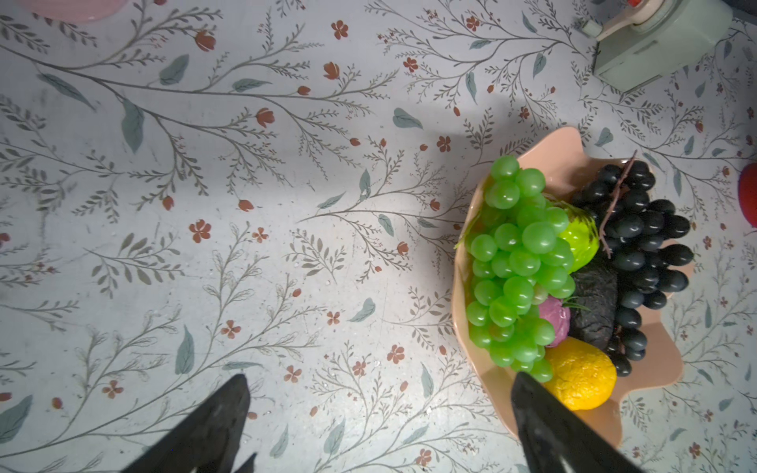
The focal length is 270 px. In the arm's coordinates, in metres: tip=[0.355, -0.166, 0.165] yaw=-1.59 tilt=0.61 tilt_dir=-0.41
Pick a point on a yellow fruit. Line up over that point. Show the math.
Yellow fruit: at (584, 378)
Spot straight below the gripper: (335, 311)
Error right in the image ≈ 0.196 m
Error up in the image ≈ -0.048 m
Image right, in the arm's axes = (cos(yaw), sin(yaw)) = (cos(-1.59), sin(-1.59)) = (-0.019, -1.000)
Image up, in the arm's axes = (-sin(yaw), cos(yaw)) = (1.000, -0.019)
Move = error right × image right + error up × image up = 0.196 × (-0.019, -1.000) + (-0.048) × (1.000, -0.019) = (-0.052, -0.195) m
Target = tip + move = (0.355, -0.166) + (-0.052, -0.195) = (0.303, -0.361) m
Length of the move = √((-0.052)² + (-0.195)²) = 0.202 m
Lined up before the move (within 0.02 m)? 0.202 ≥ 0.02, so no
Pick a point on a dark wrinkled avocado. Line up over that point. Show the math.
Dark wrinkled avocado: at (595, 294)
Spot straight below the gripper: (335, 311)
Error right in the image ≈ 0.225 m
Error up in the image ≈ 0.013 m
Image right, in the arm's axes = (cos(yaw), sin(yaw)) = (cos(-1.59), sin(-1.59)) = (-0.019, -1.000)
Image up, in the arm's axes = (-sin(yaw), cos(yaw)) = (1.000, -0.019)
Move = error right × image right + error up × image up = 0.225 × (-0.019, -1.000) + 0.013 × (1.000, -0.019) = (0.009, -0.225) m
Target = tip + move = (0.355, -0.166) + (0.009, -0.225) = (0.364, -0.391) m
Length of the move = √(0.009² + (-0.225)²) = 0.225 m
Lined up before the move (within 0.02 m)? 0.225 ≥ 0.02, so no
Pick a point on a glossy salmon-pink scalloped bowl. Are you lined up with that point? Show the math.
Glossy salmon-pink scalloped bowl: at (558, 156)
Spot straight below the gripper: (335, 311)
Error right in the image ≈ 0.200 m
Error up in the image ≈ 0.132 m
Image right, in the arm's axes = (cos(yaw), sin(yaw)) = (cos(-1.59), sin(-1.59)) = (-0.019, -1.000)
Image up, in the arm's axes = (-sin(yaw), cos(yaw)) = (1.000, -0.019)
Move = error right × image right + error up × image up = 0.200 × (-0.019, -1.000) + 0.132 × (1.000, -0.019) = (0.128, -0.203) m
Target = tip + move = (0.355, -0.166) + (0.128, -0.203) = (0.483, -0.369) m
Length of the move = √(0.128² + (-0.203)²) = 0.240 m
Lined up (within 0.02 m)? 0.240 ≥ 0.02, so no
